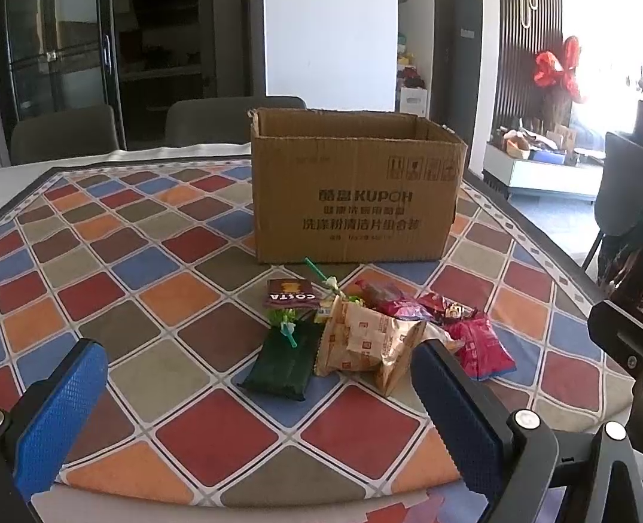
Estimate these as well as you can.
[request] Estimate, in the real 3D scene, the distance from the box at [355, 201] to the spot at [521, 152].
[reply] 7.5 ft
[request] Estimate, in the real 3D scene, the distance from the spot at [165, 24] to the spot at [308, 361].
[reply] 12.1 ft
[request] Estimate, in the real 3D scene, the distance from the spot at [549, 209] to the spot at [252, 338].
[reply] 9.4 ft
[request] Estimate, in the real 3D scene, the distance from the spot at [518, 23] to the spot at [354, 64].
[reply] 5.4 ft
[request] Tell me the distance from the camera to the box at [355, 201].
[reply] 1.2 ft
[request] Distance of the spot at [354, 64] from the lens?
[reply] 4.8 ft
